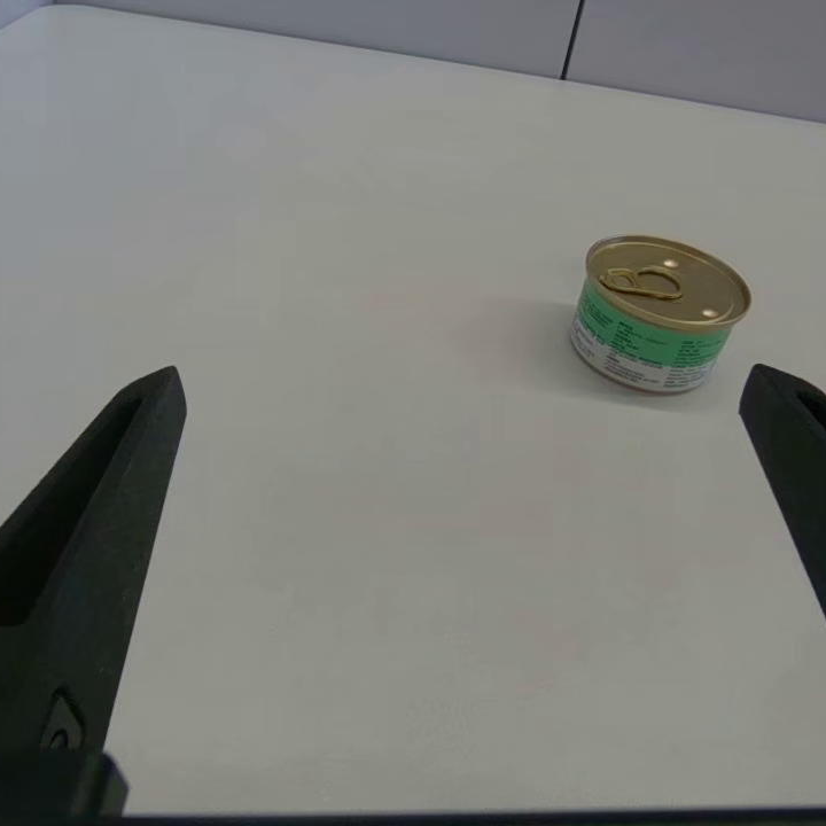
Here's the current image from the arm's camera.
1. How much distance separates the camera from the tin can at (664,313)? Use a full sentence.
Along the camera's viewing axis, the tin can at (664,313) is 28.4 cm out.
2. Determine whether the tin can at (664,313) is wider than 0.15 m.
No.
